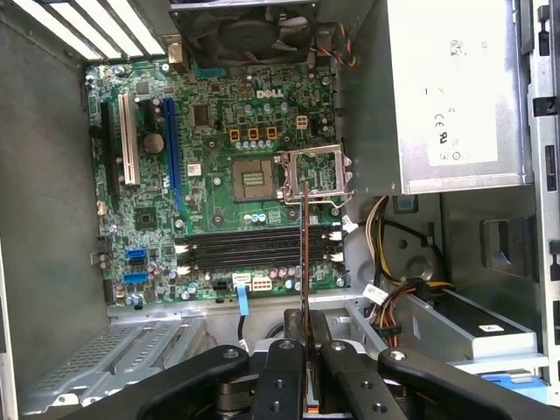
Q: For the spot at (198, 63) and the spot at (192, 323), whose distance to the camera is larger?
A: spot at (192, 323)
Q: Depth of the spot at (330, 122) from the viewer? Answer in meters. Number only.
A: 0.345
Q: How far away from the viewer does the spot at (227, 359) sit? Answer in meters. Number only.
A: 0.106
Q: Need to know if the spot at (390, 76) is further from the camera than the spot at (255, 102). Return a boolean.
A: false
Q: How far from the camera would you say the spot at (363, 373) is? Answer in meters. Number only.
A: 0.096
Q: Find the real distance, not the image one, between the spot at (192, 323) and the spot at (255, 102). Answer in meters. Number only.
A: 0.228
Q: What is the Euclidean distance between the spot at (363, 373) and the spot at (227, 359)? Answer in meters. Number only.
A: 0.041
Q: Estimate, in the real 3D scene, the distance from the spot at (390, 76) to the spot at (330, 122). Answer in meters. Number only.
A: 0.137
